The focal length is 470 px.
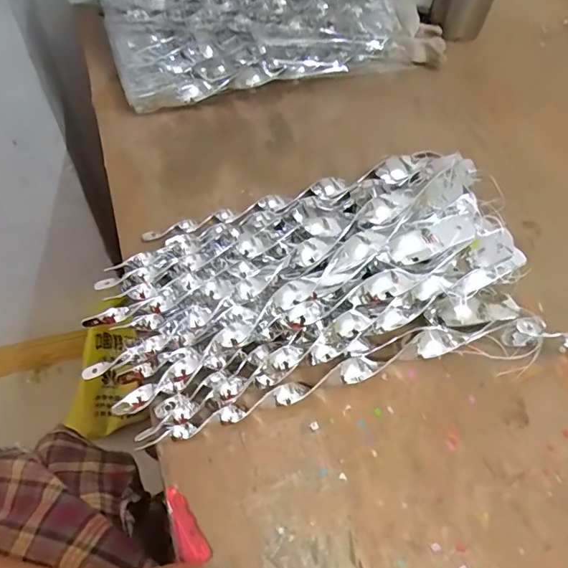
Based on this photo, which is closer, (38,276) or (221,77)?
(221,77)

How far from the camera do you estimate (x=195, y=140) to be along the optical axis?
474mm

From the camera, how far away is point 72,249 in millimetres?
763

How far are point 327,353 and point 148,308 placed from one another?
0.133m

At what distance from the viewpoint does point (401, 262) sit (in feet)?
1.075

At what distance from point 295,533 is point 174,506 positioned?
0.078 m

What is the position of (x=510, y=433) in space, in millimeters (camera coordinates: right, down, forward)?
(162, 107, 338)

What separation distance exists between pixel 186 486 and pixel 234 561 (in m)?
0.054

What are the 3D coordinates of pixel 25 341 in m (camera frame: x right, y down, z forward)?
(-0.540, 0.121, 0.952)

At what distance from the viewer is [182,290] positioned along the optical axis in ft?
1.123

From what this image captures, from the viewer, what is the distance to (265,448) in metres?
0.314

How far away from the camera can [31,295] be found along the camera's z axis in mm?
842

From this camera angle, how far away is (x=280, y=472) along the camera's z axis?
0.305 metres

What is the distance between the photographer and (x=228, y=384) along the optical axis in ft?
1.024

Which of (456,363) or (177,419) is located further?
(456,363)

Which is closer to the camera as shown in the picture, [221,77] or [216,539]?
[216,539]

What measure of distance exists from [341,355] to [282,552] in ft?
0.439

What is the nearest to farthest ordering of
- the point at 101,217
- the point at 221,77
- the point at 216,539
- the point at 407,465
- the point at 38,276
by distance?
1. the point at 216,539
2. the point at 407,465
3. the point at 221,77
4. the point at 101,217
5. the point at 38,276

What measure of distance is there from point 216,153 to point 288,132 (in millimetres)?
85

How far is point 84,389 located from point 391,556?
0.813 metres

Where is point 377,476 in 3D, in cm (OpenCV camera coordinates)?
(6.3, 12.9, 31.2)

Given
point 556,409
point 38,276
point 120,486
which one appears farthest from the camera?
point 38,276

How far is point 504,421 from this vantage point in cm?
34.3
